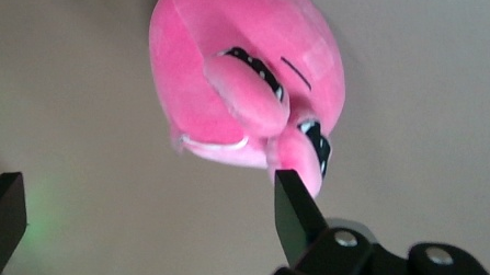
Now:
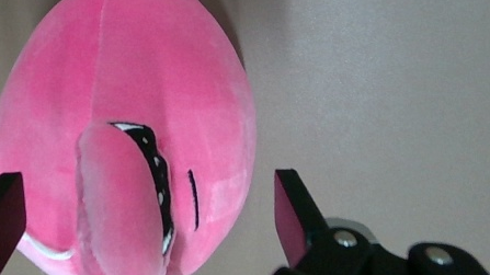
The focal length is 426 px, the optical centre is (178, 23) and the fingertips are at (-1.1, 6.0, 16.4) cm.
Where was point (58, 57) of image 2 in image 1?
[170, 47]
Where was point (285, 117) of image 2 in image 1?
out of view
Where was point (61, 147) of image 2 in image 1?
[202, 89]
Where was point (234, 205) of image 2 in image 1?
[328, 62]
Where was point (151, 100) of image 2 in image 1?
[232, 33]
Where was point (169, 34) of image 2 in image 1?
out of view
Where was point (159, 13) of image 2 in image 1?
out of view
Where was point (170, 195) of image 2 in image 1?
[273, 75]
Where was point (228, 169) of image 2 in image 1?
[306, 43]
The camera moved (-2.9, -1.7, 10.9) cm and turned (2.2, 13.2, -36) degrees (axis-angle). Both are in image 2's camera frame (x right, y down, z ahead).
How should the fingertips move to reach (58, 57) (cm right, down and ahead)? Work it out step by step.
In image 1: (170, 47)
Lens distortion: small
Corrected for the turn = (170, 47) rotated by (-2.2, -13.2, 36) degrees = (58, 23)
Shift in y = 23 − 57 = -34 px
Pixels from centre = 23 − 23 = 0 px
Depth = (focal length × move down − pixels from centre × move ahead) / shift = (426 × (-1.7) − 0 × 10.9) / (-34) = (-724.2 − 0) / (-34) = -724.2 / (-34) = 21.3 cm
Right of the camera = (x − centre x) × depth / focal length = (58 − 178) × 21.3 / 426 = -6.0 cm
Down from the camera = (y − centre y) × depth / focal length = (57 − 23) × 21.3 / 426 = 1.7 cm
Offset = (right, down, depth) − fingertips = (-6.0, 1.7, 21.3) − (-1.1, 6.0, 16.4) = (-4.9, -4.3, 4.9) cm
Between the fingers? no
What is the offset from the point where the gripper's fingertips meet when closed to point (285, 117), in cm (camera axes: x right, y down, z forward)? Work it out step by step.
In image 1: out of view, so can't triangulate
Depth by eye ≈ 30.4 cm
Right of the camera = (x − centre x) × depth / focal length = (285 − 178) × 30.4 / 426 = 7.6 cm
Down from the camera = (y − centre y) × depth / focal length = (117 − 23) × 30.4 / 426 = 6.7 cm
Offset = (right, down, depth) − fingertips = (7.6, 6.7, 30.4) − (-1.1, 6.0, 16.4) = (8.7, 0.7, 14.0) cm
Between the fingers? no
